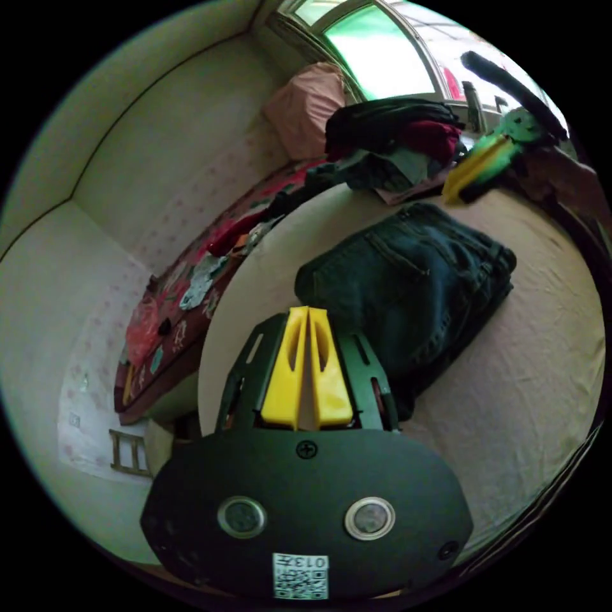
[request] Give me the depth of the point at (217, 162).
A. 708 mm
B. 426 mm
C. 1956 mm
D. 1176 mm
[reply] C.
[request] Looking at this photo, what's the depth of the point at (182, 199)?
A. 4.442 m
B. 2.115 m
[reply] B.
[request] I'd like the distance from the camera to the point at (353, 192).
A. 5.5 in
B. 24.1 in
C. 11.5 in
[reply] B.
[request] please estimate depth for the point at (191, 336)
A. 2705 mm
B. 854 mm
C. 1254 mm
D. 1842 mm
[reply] B.
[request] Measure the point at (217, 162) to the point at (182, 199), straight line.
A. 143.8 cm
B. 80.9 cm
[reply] B.
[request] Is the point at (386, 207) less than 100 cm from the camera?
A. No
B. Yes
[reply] B.
